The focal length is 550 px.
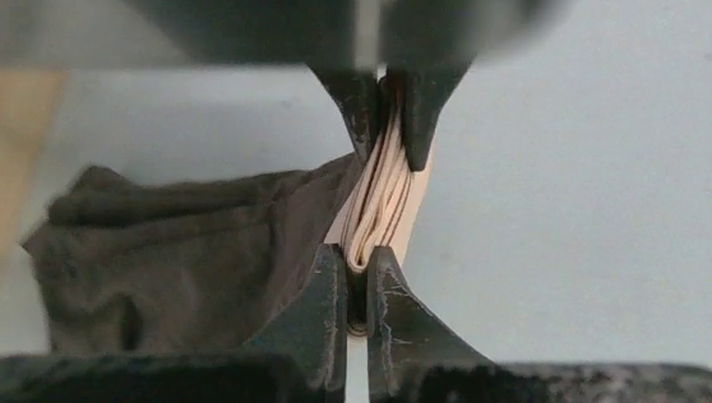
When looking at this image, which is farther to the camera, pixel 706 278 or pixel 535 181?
pixel 535 181

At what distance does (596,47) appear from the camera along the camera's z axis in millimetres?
223

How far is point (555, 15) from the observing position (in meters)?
0.233

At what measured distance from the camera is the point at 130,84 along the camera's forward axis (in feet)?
1.011

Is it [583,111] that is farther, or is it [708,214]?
[583,111]

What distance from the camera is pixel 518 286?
211 mm

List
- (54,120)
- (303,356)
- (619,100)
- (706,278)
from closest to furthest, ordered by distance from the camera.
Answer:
(303,356) → (706,278) → (619,100) → (54,120)

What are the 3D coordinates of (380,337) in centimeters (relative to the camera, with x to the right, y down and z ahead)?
(0.4, 2.1, 8.6)

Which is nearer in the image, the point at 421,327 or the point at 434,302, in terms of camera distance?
the point at 421,327

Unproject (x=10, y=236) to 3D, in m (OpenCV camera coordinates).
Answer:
(-0.193, 0.020, 0.310)

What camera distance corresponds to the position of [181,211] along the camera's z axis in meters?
0.258

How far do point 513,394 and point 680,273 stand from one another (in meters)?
0.193

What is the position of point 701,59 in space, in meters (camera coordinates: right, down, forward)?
(0.135, -0.055, 0.208)

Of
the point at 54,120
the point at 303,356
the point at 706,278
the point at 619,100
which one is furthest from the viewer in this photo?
the point at 54,120

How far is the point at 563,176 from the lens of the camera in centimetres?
21.5

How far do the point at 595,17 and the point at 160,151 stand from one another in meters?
0.219

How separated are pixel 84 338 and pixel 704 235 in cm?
25.6

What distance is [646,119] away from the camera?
8.26 inches

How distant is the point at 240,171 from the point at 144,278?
6.5cm

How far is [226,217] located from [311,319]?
0.526ft

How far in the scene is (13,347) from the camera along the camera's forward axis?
290 mm

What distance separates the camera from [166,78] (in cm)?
30.0

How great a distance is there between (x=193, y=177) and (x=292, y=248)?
0.251 ft
